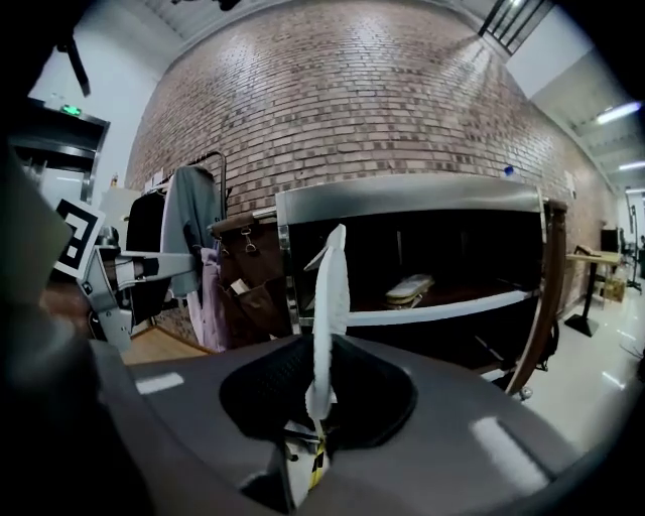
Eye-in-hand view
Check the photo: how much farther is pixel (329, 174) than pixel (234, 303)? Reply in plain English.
Looks like 0.384 m.
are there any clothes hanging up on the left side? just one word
yes
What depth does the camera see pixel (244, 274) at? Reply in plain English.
Close to 0.402 m.
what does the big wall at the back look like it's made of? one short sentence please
it looks like it's made of brick.
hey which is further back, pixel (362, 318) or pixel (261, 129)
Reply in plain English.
Pixel (261, 129), I'd say.
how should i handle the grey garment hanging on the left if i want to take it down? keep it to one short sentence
lift it gently off the rack from the top so you don't tug at the clothes next to it.
